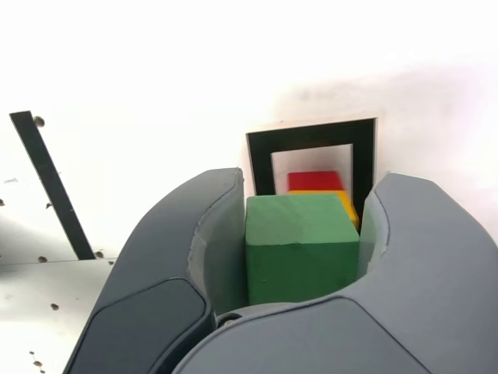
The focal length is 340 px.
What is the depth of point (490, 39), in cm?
21.7
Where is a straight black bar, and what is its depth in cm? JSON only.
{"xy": [22, 120], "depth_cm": 27.4}
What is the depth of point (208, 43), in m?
0.23
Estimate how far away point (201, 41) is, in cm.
23.4
